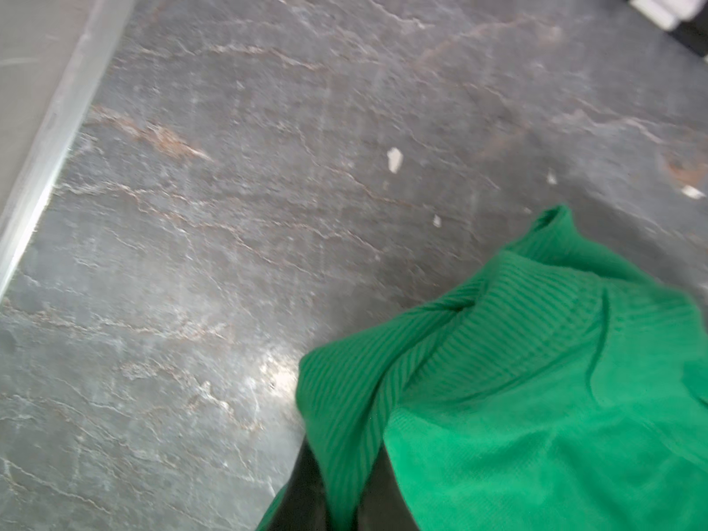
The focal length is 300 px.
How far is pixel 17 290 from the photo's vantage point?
0.160 meters

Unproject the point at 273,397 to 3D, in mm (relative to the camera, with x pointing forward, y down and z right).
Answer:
(155, 64, -43)

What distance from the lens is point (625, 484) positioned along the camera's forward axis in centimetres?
13.6

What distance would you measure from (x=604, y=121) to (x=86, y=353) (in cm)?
28.1

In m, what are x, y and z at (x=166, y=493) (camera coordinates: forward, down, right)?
(0.165, 0.120, -0.106)

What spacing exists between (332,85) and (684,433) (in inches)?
8.19

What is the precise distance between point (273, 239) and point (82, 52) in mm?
139

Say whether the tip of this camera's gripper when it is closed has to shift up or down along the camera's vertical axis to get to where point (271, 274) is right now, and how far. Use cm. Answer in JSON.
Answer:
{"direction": "up", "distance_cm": 4.4}

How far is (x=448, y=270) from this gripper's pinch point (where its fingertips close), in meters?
0.082

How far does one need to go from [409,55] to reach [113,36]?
15.1 cm

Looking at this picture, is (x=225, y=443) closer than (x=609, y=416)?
No

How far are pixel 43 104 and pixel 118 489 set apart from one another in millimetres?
206

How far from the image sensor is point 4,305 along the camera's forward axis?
0.162 m

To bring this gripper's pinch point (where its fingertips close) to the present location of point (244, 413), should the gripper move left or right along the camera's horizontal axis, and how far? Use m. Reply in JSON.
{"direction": "left", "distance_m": 0.055}

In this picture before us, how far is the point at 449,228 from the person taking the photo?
0.142 m

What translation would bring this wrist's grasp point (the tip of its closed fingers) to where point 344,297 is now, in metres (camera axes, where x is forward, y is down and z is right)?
(0.052, -0.034, -0.001)

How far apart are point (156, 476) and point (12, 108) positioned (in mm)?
209

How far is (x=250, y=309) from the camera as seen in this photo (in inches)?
5.98

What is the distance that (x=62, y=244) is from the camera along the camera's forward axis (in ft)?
0.513

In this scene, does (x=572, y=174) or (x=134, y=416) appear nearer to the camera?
(x=572, y=174)

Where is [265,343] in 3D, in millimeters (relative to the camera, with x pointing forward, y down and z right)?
(153, 37, -46)

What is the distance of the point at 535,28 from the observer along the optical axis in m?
0.132

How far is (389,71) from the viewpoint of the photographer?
138mm

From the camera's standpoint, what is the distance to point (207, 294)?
0.502 feet

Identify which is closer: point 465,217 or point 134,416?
point 465,217
